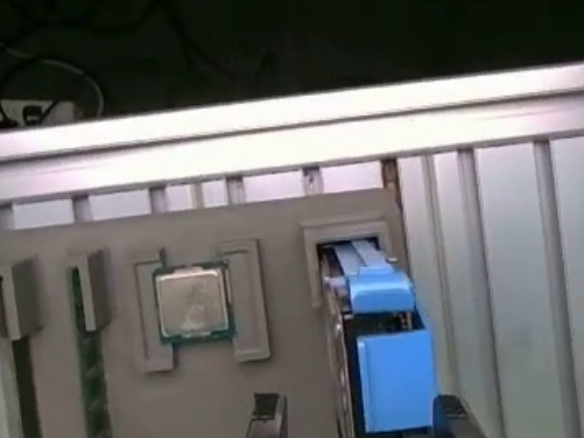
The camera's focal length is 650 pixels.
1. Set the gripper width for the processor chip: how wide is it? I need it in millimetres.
34
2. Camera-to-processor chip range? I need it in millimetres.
313
